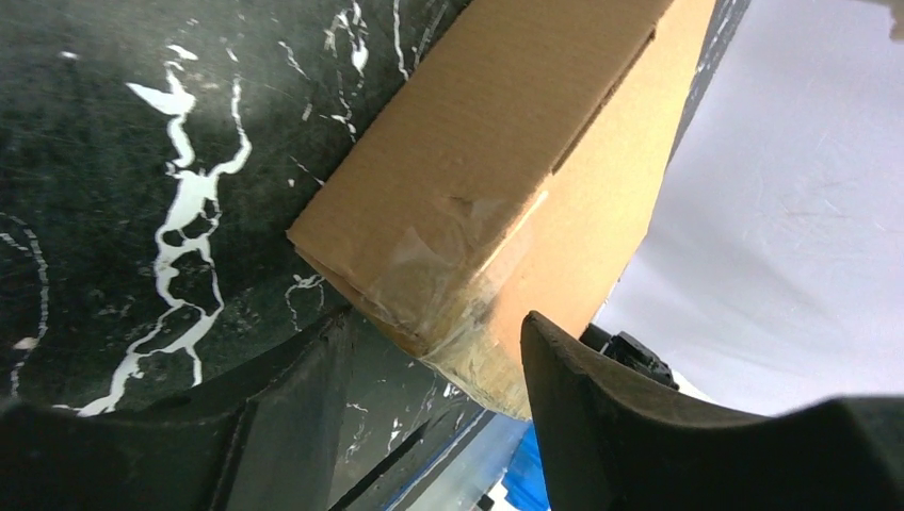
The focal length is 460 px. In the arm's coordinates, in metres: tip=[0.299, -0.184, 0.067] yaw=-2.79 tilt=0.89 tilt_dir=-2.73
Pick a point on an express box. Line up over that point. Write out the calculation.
Express box: at (469, 181)
Spot straight below the gripper: (436, 314)
Gap right in the picture ≈ 0.022 m
Gap up in the picture ≈ 0.039 m
Picture right, in the arm's axes = (cos(yaw), sin(yaw)) = (cos(-2.79), sin(-2.79)) = (-0.939, -0.344)
Picture up, in the arm's axes = (-sin(yaw), cos(yaw)) = (0.344, -0.939)
Move = gap right * picture right + gap up * picture up = 0.022 * (-0.939, -0.344) + 0.039 * (0.344, -0.939) = (-0.007, -0.044) m
New position = tip + move = (0.299, -0.184) + (-0.007, -0.044) = (0.292, -0.228) m
Length of the move = sqrt((-0.007)^2 + (-0.044)^2) = 0.045 m
Lined up before the move (within 0.02 m)? 0.045 >= 0.02, so no
